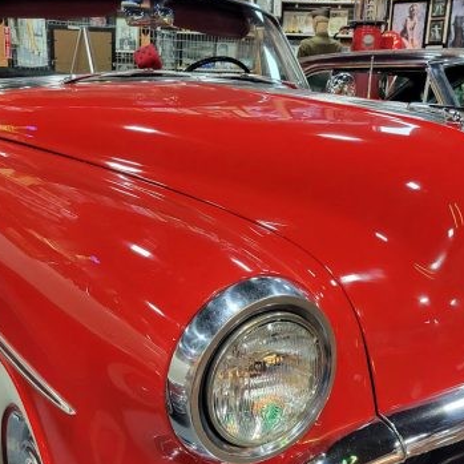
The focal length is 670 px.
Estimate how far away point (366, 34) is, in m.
5.414
